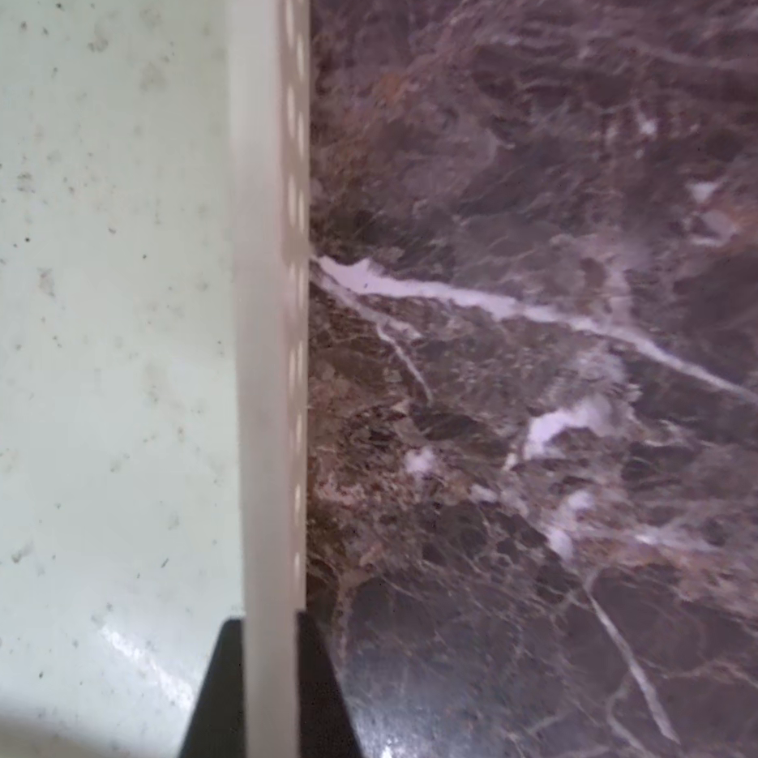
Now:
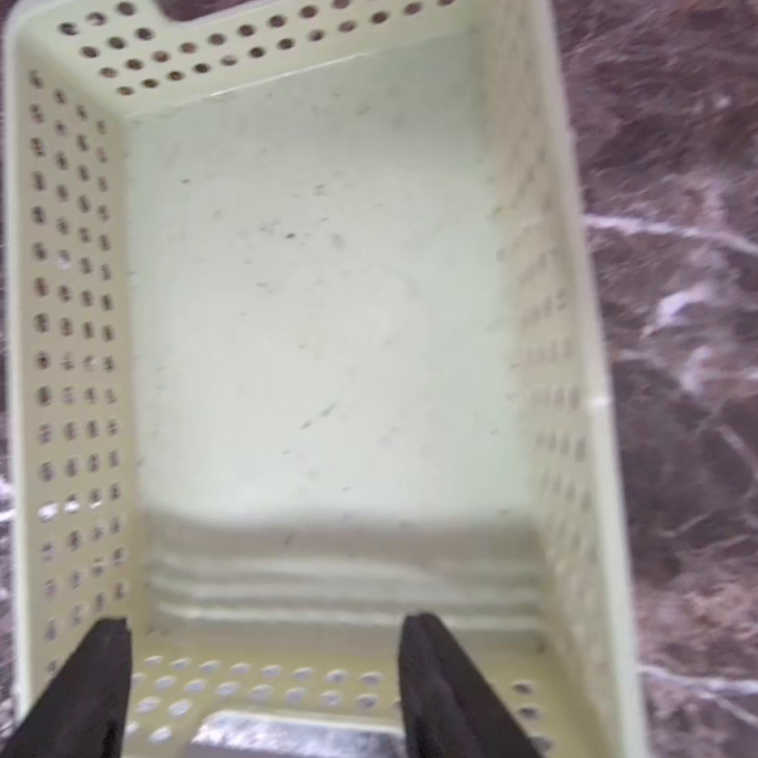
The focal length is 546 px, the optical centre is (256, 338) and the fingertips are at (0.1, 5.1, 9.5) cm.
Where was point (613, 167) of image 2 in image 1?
[484, 214]
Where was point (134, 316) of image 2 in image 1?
out of view
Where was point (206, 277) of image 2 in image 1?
out of view
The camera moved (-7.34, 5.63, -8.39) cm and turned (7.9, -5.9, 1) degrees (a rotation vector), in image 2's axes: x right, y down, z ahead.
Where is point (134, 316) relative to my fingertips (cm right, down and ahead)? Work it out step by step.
Match in image 1: out of view, so can't triangulate
Depth by eye ≈ 30.1 cm
Right of the camera = (x - centre x) × depth / focal length = (134 - 256) × 30.1 / 546 = -6.7 cm
Down from the camera = (y - centre y) × depth / focal length = (316 - 338) × 30.1 / 546 = -1.2 cm
Offset = (right, down, depth) - fingertips = (-6.7, -1.2, 30.1) - (0.1, 5.1, 9.5) = (-6.8, -6.3, 20.6) cm
Would closing now pinch that exact spot? no
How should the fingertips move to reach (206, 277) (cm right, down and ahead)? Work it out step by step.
Match in image 1: out of view, so can't triangulate
Depth by eye ≈ 28.9 cm
Right of the camera ≈ -2.7 cm
Down from the camera ≈ -3.0 cm
Offset = (right, down, depth) - fingertips = (-2.7, -3.0, 28.9) - (0.1, 5.1, 9.5) = (-2.8, -8.1, 19.4) cm
Would closing now pinch that exact spot? no
